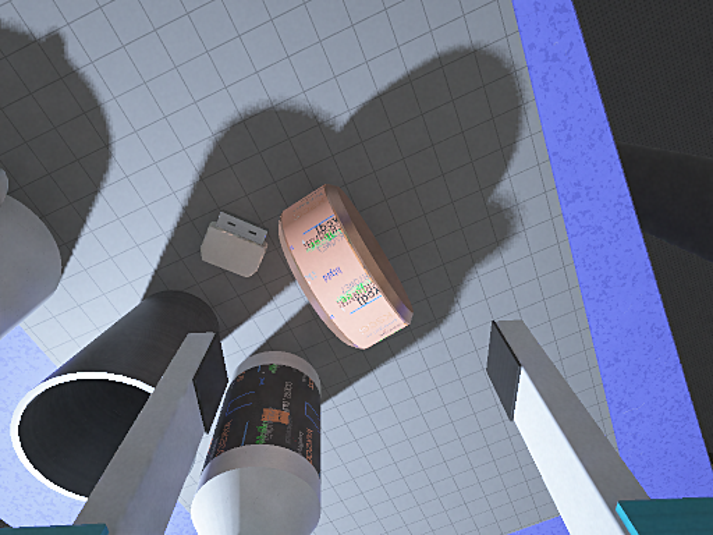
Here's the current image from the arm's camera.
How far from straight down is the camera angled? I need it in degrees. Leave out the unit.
23

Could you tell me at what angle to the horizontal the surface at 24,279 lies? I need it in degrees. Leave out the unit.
88

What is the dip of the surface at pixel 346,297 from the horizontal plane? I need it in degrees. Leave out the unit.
5

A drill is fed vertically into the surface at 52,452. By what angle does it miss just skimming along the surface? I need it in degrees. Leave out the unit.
7

